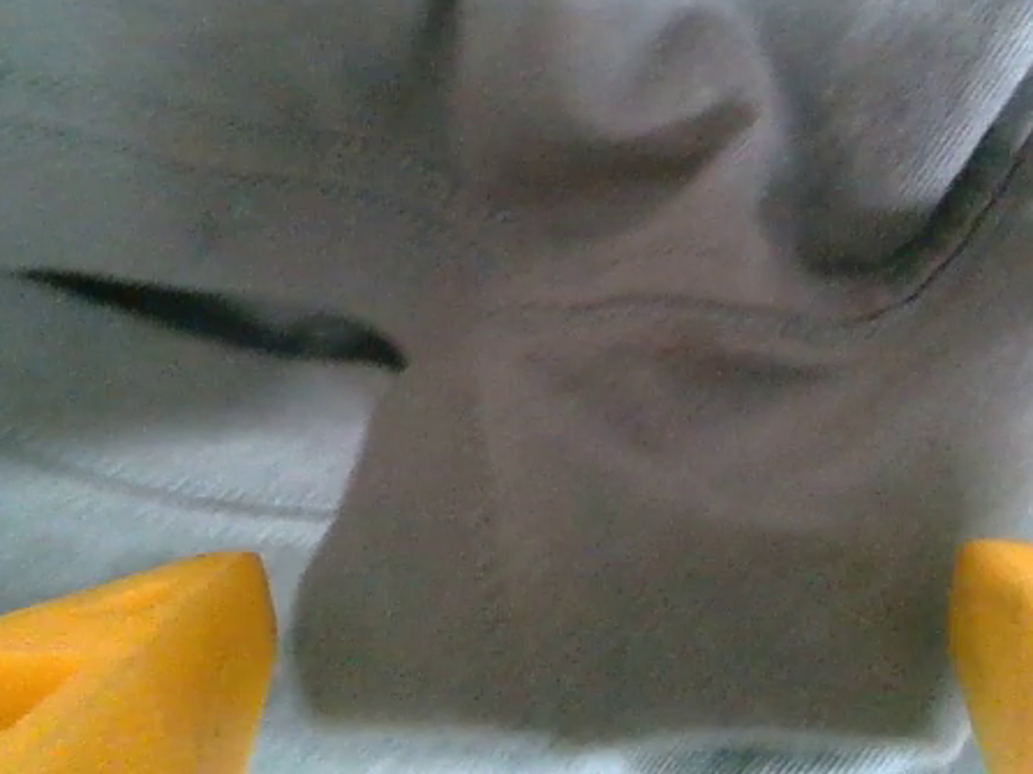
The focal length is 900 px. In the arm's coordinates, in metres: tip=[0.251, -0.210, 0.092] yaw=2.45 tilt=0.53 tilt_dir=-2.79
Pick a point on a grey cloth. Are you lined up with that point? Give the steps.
Grey cloth: at (782, 95)
Where the gripper would land: (600, 575)
Error right in the picture ~ 0.028 m
Error up in the picture ~ 0.054 m
Picture right, in the arm's axes = (cos(yaw), sin(yaw)) = (cos(2.45), sin(2.45)) = (-0.770, 0.638)
Picture up, in the arm's axes = (-sin(yaw), cos(yaw)) = (-0.638, -0.770)
Move = error right * picture right + error up * picture up = 0.028 * (-0.770, 0.638) + 0.054 * (-0.638, -0.770) = (-0.056, -0.024) m
Goal = tip + move = (0.251, -0.210) + (-0.056, -0.024) = (0.195, -0.234) m
Distance to move = sqrt((-0.056)**2 + (-0.024)**2) = 0.061 m
Lined up (within 0.02 m)? 0.061 >= 0.02, so no
